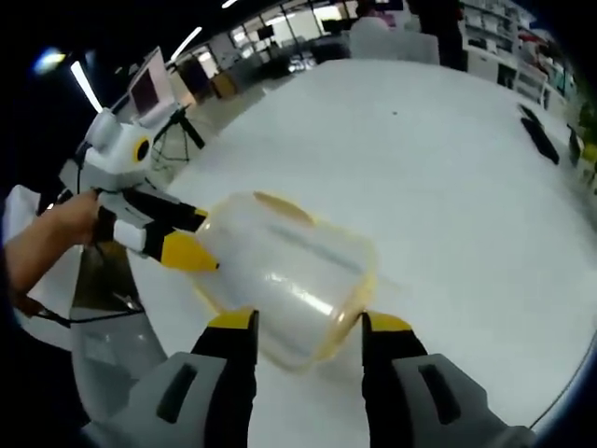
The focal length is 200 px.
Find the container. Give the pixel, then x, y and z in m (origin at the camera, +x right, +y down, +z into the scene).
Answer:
(290,274), at (-0.014, 0.044, 0.174)

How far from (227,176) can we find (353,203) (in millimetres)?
259

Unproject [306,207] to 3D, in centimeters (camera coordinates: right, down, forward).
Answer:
(0.1, -2.4, 25.7)

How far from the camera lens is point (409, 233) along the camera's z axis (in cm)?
19.4

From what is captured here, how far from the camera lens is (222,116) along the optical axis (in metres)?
2.89

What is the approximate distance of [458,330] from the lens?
12.5 cm

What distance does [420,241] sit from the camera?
186 mm

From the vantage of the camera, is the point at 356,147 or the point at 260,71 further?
the point at 260,71

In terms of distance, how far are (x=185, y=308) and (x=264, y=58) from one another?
489.0 cm

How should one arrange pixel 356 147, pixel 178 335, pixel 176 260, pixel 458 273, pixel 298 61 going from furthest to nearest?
1. pixel 298 61
2. pixel 356 147
3. pixel 178 335
4. pixel 458 273
5. pixel 176 260

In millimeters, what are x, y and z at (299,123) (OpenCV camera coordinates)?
(-13, -225, 393)

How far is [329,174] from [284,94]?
1.531 feet

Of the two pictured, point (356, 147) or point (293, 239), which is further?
point (356, 147)

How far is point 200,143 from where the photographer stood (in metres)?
0.70

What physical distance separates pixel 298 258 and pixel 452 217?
0.18m

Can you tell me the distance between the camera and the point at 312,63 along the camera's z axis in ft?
9.81

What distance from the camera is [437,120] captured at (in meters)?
0.28

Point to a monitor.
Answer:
[149,93]

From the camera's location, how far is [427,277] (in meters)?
0.16
